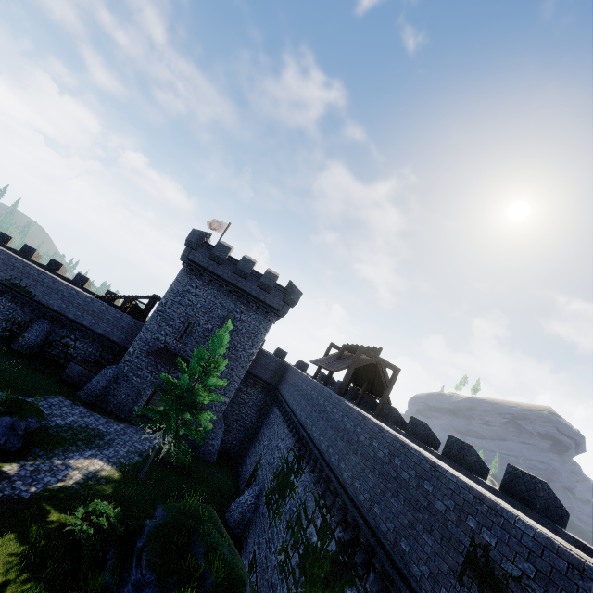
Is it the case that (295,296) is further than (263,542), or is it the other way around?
(295,296)

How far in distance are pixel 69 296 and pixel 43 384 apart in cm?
879

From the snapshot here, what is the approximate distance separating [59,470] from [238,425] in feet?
52.8

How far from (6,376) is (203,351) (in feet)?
48.5

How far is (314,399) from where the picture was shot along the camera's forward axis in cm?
1845

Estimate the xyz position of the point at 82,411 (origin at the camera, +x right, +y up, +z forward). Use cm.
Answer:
(-1573, -850, 2184)

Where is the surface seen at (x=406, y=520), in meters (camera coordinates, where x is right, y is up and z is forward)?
(2.88, -5.87, 7.77)

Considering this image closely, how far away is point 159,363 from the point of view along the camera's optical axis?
25328mm

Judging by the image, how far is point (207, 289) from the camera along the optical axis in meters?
27.5

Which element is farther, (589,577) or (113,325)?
(113,325)

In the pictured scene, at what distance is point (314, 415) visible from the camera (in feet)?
56.1

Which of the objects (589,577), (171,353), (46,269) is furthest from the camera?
(46,269)

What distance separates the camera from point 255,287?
2788 centimetres

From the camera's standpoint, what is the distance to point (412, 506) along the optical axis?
25.6 feet

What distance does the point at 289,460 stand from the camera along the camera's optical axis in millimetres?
18312

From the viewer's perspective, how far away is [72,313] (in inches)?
1097

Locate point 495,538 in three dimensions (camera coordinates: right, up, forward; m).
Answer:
(3.84, -4.68, 5.73)

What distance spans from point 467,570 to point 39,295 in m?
35.2

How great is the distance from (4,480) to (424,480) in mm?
17258

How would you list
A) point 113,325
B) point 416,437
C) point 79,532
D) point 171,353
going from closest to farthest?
1. point 79,532
2. point 416,437
3. point 171,353
4. point 113,325

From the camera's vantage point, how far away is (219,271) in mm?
27391

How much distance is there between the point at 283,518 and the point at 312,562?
4.25 m

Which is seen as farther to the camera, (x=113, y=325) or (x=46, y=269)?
(x=46, y=269)
